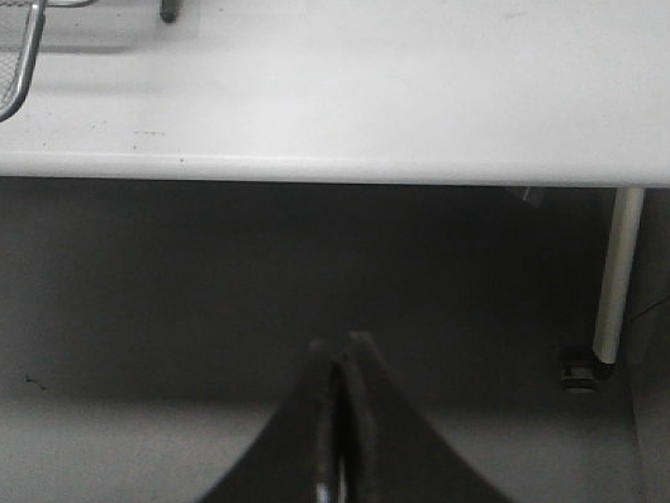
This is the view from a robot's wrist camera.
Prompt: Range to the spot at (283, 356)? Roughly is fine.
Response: Roughly 106 centimeters.

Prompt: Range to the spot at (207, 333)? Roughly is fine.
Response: Roughly 108 centimeters.

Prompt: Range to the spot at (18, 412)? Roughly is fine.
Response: Roughly 106 centimeters.

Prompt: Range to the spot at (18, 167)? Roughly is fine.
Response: Roughly 40 centimeters.

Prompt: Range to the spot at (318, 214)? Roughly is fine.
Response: Roughly 114 centimeters.

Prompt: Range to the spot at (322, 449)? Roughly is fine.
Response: Roughly 8 centimeters.

